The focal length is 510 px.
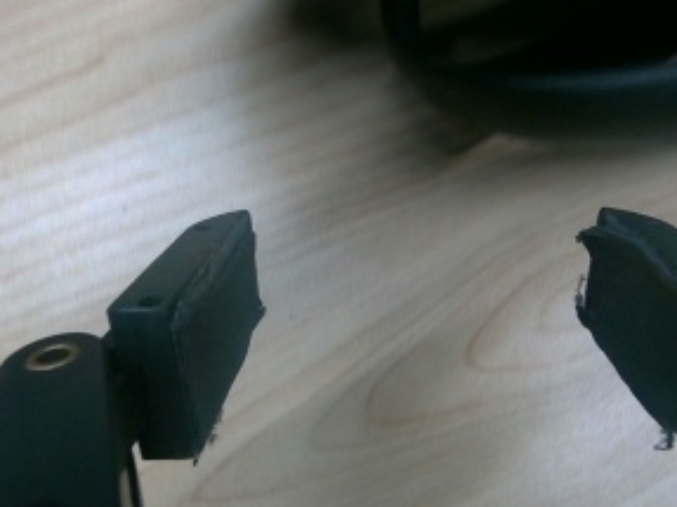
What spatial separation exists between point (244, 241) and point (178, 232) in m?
0.059

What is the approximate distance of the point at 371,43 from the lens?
0.520 feet

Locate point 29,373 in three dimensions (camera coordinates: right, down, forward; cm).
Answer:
(-4.0, 1.6, 7.0)

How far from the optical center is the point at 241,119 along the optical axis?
156mm

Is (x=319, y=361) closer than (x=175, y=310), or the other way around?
(x=175, y=310)

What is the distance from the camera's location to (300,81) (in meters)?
0.158

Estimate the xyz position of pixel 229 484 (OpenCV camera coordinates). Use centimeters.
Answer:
(-2.7, 5.8, 13.2)

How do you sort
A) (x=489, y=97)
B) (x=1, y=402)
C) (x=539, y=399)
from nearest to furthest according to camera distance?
1. (x=1, y=402)
2. (x=489, y=97)
3. (x=539, y=399)

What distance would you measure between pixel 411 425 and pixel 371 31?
0.118 meters

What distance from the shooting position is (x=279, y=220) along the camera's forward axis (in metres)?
0.147

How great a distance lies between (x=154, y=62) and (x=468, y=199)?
105mm

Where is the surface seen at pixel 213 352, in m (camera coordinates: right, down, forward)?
(-0.020, 0.016, 0.084)

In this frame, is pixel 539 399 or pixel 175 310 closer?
pixel 175 310

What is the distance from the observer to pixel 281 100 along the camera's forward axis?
0.513 ft

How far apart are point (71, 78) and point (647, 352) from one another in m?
0.172

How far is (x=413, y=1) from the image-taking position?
0.514ft

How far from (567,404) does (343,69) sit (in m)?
0.116

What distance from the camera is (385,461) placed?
0.424 ft

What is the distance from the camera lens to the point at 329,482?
130mm

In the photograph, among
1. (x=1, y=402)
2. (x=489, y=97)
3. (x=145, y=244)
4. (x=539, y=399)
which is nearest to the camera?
(x=1, y=402)

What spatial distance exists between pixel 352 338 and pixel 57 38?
0.431 ft

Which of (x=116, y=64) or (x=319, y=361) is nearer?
(x=319, y=361)

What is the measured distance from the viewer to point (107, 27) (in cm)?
16.8
